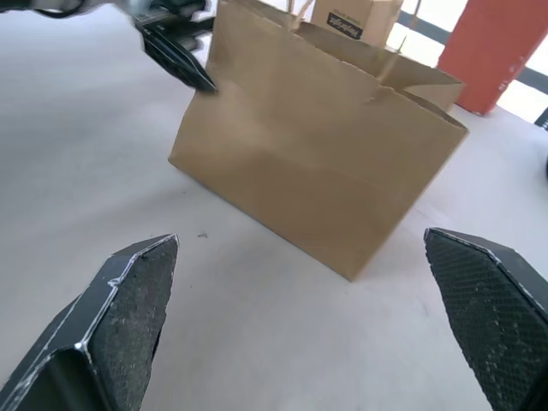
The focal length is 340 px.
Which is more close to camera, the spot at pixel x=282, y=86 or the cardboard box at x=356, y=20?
Pretty sure it's the spot at pixel x=282, y=86.

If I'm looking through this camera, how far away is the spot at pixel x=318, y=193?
That's 26 cm.

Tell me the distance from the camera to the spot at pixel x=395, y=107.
Estimated at 21 cm.

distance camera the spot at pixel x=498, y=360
About 7 cm from the camera.

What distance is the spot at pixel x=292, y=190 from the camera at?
Around 27 cm.

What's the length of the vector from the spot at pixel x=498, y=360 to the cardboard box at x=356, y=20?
~68 cm

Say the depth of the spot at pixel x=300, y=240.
Maybe 28 cm.

